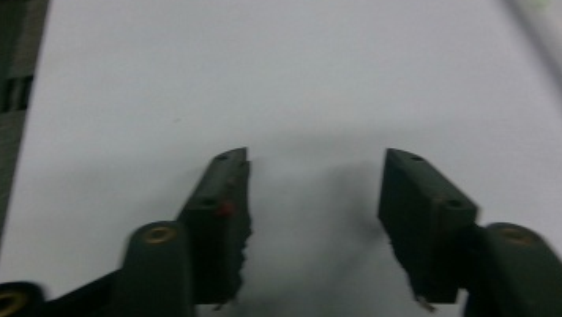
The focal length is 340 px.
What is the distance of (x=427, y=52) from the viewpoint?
0.151 meters

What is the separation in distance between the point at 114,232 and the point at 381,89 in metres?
0.117

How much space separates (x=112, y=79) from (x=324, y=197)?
0.350 feet

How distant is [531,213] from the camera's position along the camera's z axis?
4.71 inches

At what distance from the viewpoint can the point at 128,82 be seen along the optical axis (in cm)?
15.2

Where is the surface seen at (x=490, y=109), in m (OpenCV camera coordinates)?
(0.085, -0.020, 0.137)

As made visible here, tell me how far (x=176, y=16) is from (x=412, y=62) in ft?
0.371

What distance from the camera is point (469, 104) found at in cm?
13.9

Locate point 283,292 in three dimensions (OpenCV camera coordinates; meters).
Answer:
(0.001, 0.045, 0.113)

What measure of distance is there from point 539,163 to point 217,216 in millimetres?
123

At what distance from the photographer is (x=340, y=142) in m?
0.135

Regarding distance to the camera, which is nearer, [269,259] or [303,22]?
[269,259]

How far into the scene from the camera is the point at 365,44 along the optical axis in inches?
6.08

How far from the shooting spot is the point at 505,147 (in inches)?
5.11

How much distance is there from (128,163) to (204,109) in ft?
0.121

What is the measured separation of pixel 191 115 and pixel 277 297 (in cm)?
7.9

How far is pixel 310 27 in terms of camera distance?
6.30 inches

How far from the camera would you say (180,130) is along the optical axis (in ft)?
0.461

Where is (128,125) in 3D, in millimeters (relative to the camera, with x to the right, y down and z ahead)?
(-63, -14, 142)
